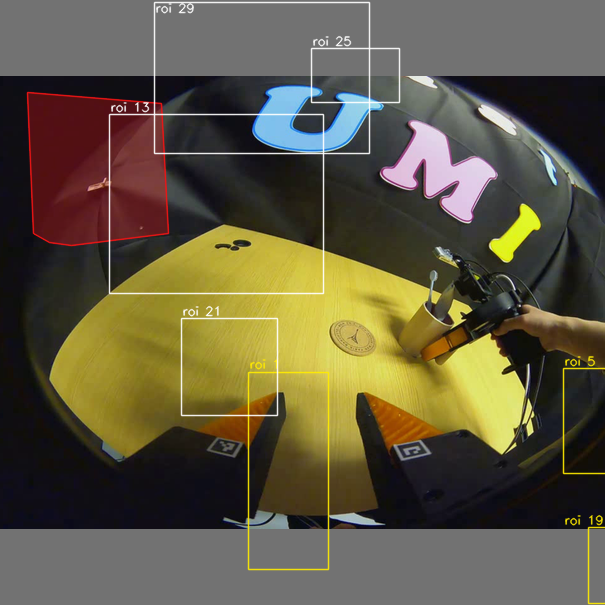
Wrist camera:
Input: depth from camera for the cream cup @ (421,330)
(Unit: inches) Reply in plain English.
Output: Relative to the camera, the cream cup @ (421,330) sits at a depth of 12.7 in.
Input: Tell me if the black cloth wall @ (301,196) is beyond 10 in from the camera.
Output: yes
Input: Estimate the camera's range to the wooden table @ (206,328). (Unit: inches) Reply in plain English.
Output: The distance from the camera to the wooden table @ (206,328) is 10.9 in.
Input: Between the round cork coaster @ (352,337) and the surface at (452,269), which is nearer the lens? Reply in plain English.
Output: Between the surface at (452,269) and the round cork coaster @ (352,337), the one closer to the camera is the round cork coaster @ (352,337).
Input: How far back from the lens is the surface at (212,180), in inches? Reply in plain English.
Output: The surface at (212,180) sits 19.1 in from the camera.
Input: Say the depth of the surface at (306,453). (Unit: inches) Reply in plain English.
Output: Measured from the camera, the surface at (306,453) is 6.4 in away.
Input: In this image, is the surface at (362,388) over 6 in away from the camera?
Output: yes
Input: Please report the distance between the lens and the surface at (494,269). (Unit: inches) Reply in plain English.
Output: The range from the camera to the surface at (494,269) is 20.9 in.
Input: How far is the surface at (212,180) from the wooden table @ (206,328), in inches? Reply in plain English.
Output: The vector from the surface at (212,180) to the wooden table @ (206,328) has a length of 21.4 in.
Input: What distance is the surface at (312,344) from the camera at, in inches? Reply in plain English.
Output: Measured from the camera, the surface at (312,344) is 12.4 in away.
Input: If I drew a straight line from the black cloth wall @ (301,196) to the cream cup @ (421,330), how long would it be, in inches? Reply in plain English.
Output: The black cloth wall @ (301,196) and the cream cup @ (421,330) are 20.4 in apart.
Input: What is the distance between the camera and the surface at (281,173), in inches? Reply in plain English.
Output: As far as I can tell, the surface at (281,173) is 18.5 in from the camera.
